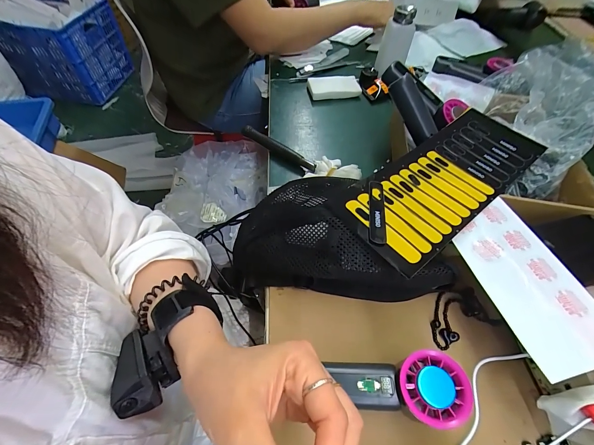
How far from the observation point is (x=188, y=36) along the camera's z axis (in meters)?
0.606

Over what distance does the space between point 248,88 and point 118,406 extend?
0.663 metres

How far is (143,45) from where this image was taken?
648mm

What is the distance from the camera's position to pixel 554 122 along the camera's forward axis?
0.385 metres

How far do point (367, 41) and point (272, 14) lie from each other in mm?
282

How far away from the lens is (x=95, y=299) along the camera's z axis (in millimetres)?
212

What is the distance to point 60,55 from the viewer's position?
1.375 m

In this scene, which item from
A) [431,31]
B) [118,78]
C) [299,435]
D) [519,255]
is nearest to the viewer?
[299,435]

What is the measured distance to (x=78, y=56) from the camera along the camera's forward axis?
1392 millimetres

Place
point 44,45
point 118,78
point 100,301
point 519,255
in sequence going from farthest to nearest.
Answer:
1. point 118,78
2. point 44,45
3. point 519,255
4. point 100,301

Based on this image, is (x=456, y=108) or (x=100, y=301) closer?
(x=100, y=301)

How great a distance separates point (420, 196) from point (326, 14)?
1.818 feet

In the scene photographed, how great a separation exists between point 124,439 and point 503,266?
36.7 centimetres

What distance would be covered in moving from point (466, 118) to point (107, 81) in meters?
1.926

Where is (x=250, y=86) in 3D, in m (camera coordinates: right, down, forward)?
(-0.113, -0.330, 0.660)

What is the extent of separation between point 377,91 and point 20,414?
2.139ft

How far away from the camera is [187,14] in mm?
536

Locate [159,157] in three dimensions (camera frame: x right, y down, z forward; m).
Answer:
(-0.700, -0.332, 1.388)

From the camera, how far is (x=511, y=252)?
0.280 metres

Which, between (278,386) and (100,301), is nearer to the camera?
(278,386)

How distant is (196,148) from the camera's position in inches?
32.96

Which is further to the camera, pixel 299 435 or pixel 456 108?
pixel 456 108

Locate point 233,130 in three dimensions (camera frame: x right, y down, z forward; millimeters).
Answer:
(-189, -271, 803)
